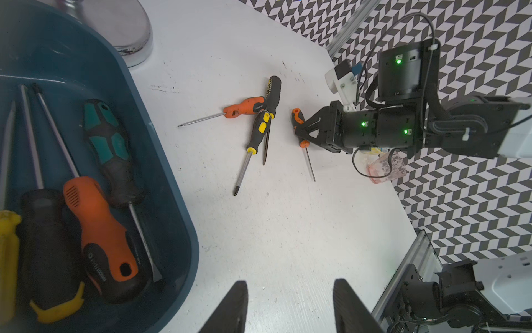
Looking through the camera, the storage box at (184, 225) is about 14.6 cm away.
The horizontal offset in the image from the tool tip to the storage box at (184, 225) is 7.5 cm left.
